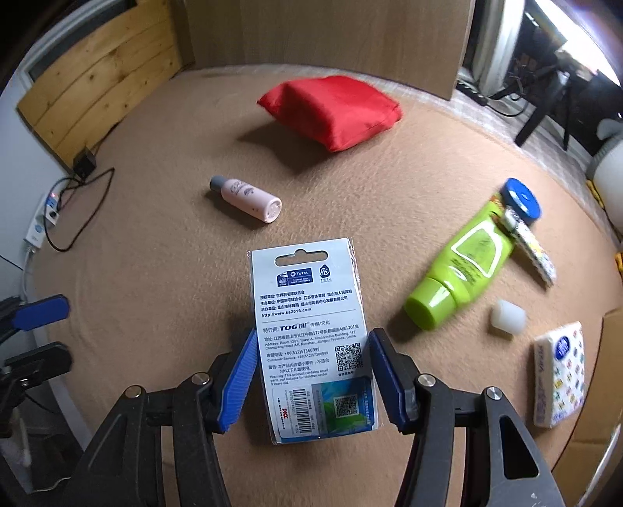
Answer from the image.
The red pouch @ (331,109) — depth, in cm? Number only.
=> 16.4
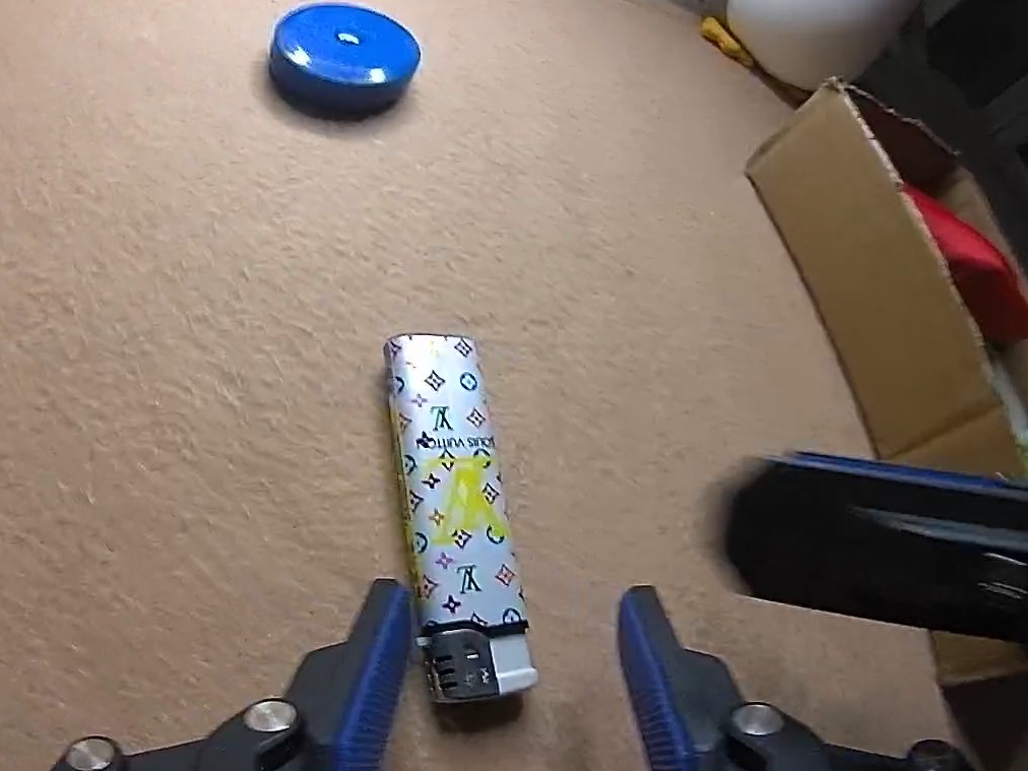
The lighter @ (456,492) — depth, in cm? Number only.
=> 13.2
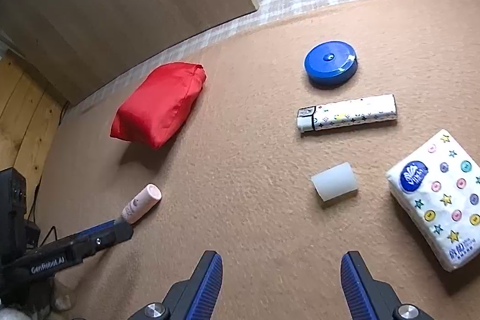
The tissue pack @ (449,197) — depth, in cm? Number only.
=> 14.2
